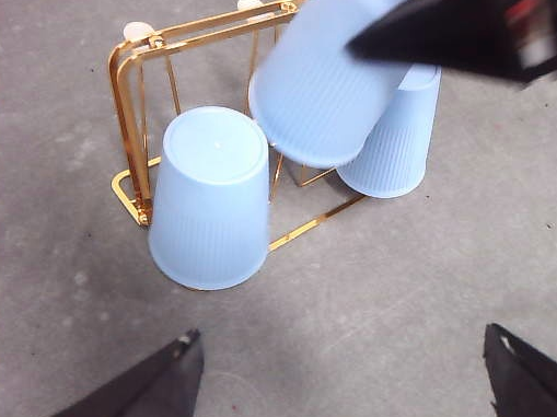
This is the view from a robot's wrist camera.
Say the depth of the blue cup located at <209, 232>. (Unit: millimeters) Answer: It's 300mm away.
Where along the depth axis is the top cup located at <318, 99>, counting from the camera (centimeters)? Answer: 27.2cm from the camera.
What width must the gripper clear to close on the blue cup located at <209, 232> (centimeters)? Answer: roughly 6.7cm
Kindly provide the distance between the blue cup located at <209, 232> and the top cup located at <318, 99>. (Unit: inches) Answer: Straight line: 4.1in.
